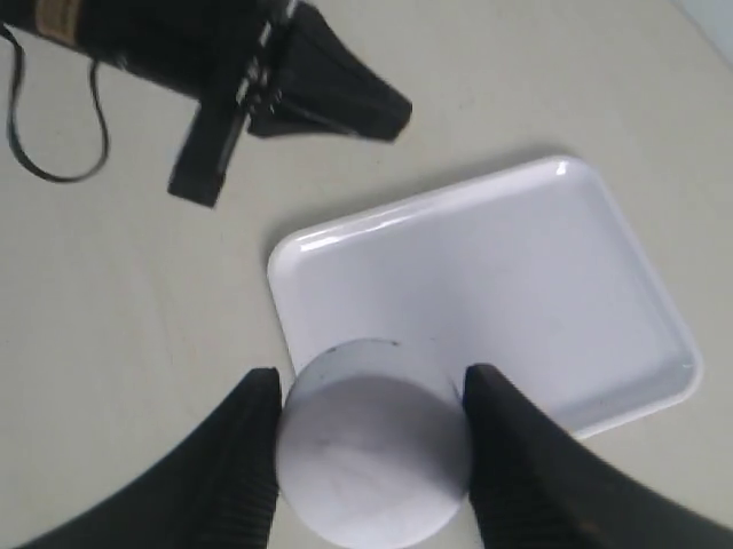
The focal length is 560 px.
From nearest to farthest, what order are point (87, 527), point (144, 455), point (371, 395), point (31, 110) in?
point (87, 527) < point (371, 395) < point (144, 455) < point (31, 110)

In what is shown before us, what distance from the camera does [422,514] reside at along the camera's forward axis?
0.067 meters

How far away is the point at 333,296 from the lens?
1.284 feet

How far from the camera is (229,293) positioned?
394 millimetres

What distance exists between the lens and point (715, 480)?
0.352 metres

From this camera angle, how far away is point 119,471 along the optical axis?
353 mm

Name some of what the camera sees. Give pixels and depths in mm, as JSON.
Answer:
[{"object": "bottle cap", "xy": [372, 456], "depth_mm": 99}]

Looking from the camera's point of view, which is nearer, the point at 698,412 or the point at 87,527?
the point at 87,527

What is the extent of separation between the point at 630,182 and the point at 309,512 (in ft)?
1.372

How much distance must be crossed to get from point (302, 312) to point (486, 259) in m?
0.135

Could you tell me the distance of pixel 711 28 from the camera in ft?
1.530

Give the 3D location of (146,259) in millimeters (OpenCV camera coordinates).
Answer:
(-156, 5, 403)

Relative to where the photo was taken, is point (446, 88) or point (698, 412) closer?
point (698, 412)

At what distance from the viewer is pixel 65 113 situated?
0.445 m

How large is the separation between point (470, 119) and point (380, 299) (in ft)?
0.537

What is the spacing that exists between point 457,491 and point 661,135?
44.1 cm

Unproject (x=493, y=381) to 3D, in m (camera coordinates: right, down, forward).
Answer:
(0.024, 0.024, 0.105)

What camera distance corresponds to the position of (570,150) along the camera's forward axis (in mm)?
433
